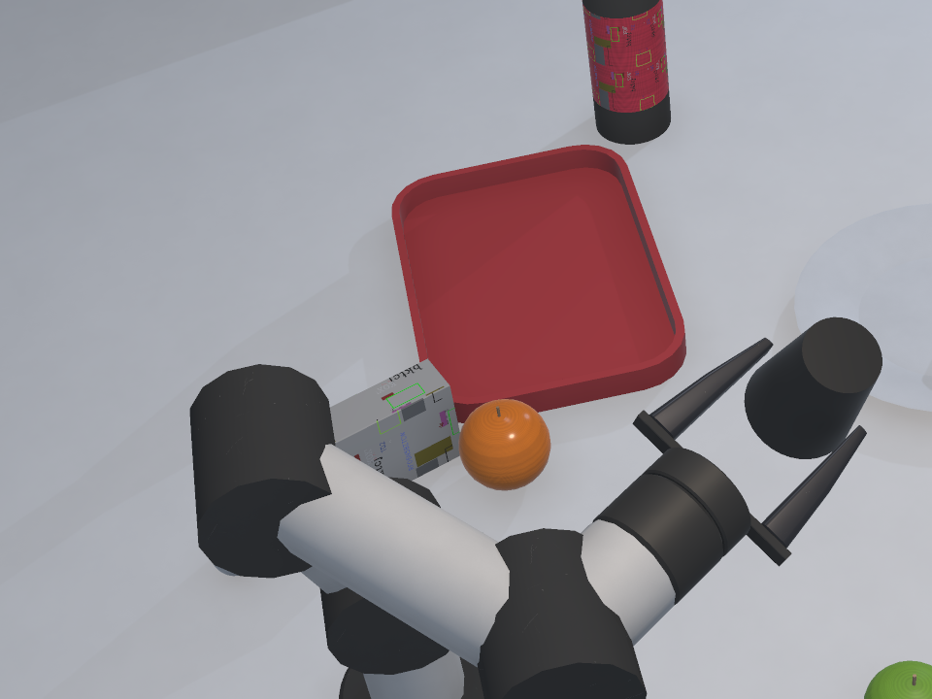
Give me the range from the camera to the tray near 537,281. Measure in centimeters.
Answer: 158 centimeters
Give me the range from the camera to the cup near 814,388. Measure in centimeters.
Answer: 105 centimeters
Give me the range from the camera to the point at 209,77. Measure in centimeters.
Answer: 189 centimeters
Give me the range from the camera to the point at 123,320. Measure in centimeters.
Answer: 162 centimeters
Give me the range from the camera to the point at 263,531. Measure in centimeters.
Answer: 102 centimeters
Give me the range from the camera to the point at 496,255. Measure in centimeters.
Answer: 161 centimeters
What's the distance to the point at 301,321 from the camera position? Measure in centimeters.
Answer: 159 centimeters
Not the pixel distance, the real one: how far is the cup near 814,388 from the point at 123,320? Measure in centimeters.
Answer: 79 centimeters
